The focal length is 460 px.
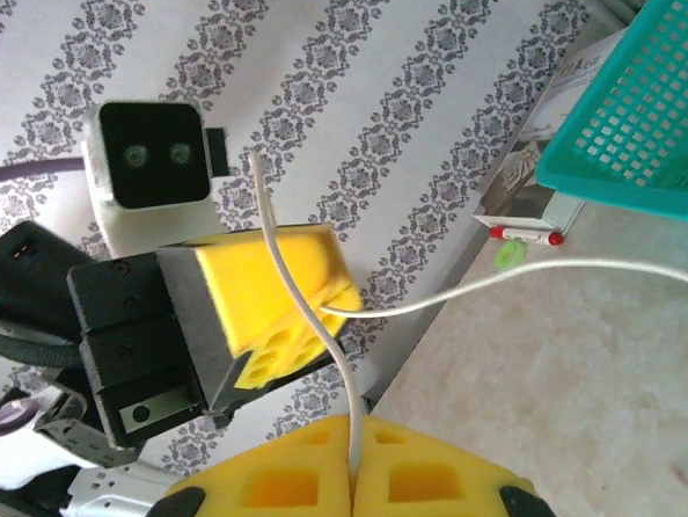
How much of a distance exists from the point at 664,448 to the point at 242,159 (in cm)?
58.9

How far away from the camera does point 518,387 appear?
1.491 feet

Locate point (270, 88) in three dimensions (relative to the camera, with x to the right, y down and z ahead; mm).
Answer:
(-106, -243, 657)

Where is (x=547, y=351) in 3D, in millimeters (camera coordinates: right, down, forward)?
(201, 92, 445)

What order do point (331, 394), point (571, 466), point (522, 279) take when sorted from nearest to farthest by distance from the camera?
point (571, 466) → point (522, 279) → point (331, 394)

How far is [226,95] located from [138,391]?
1.867 feet

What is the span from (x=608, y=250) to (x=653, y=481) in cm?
22.0

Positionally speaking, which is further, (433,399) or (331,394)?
(331,394)

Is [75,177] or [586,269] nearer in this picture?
[586,269]

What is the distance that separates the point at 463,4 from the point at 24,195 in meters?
0.689

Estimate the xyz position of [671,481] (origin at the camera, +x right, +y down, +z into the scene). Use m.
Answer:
(0.210, 0.143, 0.286)

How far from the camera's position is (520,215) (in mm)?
546

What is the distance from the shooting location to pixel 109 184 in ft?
0.579

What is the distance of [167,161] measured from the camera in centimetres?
18.9

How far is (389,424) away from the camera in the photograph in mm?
83

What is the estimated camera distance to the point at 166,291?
0.172 m

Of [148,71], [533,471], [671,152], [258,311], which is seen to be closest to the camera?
[258,311]

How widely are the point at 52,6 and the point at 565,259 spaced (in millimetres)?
709

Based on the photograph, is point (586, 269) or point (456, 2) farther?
point (456, 2)

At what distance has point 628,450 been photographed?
0.321 metres

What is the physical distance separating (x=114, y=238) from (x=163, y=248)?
5.5 centimetres

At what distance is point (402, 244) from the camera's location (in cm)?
73.2

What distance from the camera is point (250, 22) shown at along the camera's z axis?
0.635m
